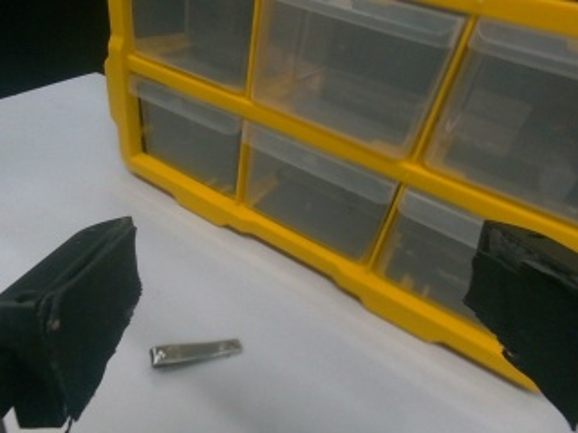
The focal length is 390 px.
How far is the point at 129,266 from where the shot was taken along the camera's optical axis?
0.086 metres

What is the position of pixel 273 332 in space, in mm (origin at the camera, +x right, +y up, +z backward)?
(-11, -81, -272)

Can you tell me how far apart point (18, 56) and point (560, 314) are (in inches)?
23.51

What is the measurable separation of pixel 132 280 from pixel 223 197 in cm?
25.5

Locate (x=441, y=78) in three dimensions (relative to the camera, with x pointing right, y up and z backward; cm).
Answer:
(7.9, 7.2, -20.9)

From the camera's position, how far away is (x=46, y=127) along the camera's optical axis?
430 mm

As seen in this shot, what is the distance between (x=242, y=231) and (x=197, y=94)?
4.80 inches

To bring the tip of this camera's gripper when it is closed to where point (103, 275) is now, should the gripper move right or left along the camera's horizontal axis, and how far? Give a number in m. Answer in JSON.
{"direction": "left", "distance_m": 0.038}

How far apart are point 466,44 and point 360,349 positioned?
19.6 cm

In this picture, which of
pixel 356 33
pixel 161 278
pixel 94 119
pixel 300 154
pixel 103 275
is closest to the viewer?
pixel 103 275

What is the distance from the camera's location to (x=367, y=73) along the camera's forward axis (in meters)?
0.227

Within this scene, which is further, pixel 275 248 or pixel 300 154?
pixel 275 248

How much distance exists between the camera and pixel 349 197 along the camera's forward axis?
10.83 inches

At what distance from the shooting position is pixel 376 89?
0.752ft

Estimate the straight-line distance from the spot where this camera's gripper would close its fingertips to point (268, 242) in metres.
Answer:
0.230

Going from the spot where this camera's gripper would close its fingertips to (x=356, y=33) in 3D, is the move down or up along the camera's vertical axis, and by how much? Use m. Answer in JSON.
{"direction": "up", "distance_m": 0.108}

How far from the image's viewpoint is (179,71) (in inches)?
11.76

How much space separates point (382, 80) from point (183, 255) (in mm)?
197

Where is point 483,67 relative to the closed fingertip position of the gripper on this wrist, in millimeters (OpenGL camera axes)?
(94, 80, -86)

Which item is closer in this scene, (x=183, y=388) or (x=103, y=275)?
(x=103, y=275)

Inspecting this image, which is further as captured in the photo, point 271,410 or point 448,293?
point 448,293

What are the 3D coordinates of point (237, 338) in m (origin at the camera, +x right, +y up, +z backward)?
(-0.035, -0.082, -0.264)

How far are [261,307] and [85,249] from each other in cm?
22.2

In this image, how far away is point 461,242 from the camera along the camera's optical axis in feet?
0.818

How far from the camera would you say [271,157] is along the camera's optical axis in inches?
11.54

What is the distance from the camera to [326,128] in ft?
0.839

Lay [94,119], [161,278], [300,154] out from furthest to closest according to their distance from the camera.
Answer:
[94,119] > [161,278] > [300,154]
